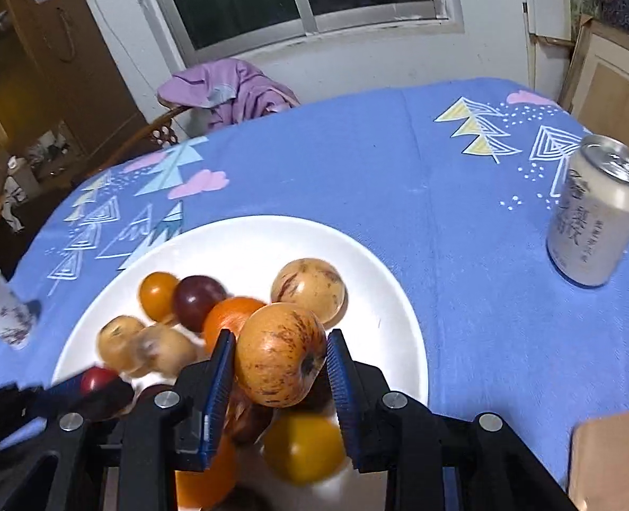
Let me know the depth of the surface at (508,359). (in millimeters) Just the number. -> 164
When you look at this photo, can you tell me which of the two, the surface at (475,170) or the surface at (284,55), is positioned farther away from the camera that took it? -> surface at (284,55)
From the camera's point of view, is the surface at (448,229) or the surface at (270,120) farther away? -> surface at (270,120)
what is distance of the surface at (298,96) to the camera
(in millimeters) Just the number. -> 1183
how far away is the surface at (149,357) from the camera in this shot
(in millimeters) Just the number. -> 169
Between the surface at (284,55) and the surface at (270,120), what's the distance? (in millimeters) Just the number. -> 842
